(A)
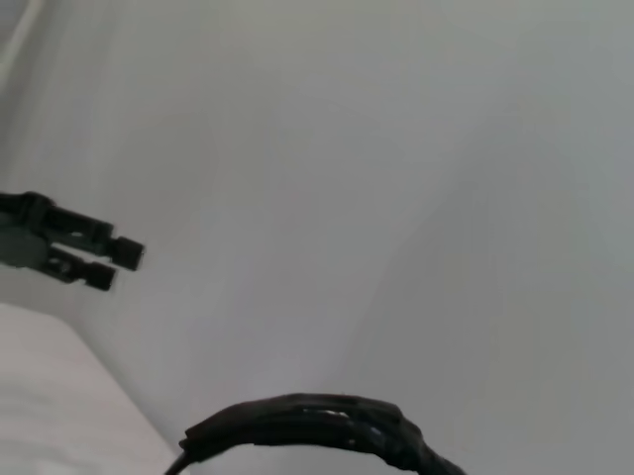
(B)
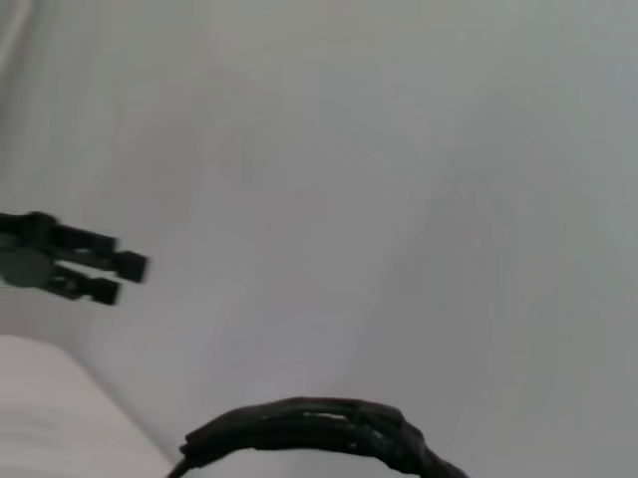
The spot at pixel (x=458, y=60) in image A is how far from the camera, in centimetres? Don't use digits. Fifty-six centimetres
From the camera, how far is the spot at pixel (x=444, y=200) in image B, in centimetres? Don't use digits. Fifty-four centimetres
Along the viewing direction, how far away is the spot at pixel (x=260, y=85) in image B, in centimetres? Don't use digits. Seventy centimetres
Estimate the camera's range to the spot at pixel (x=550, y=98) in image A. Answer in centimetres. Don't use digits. Forty-nine centimetres
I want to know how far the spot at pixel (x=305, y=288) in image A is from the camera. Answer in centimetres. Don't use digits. Sixty centimetres
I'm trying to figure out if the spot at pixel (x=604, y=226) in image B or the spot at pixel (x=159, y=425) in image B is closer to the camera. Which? The spot at pixel (x=604, y=226) in image B
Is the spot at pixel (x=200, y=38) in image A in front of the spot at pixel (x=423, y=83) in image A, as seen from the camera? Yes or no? No
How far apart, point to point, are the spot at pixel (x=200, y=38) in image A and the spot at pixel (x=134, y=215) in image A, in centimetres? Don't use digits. Twenty-five centimetres
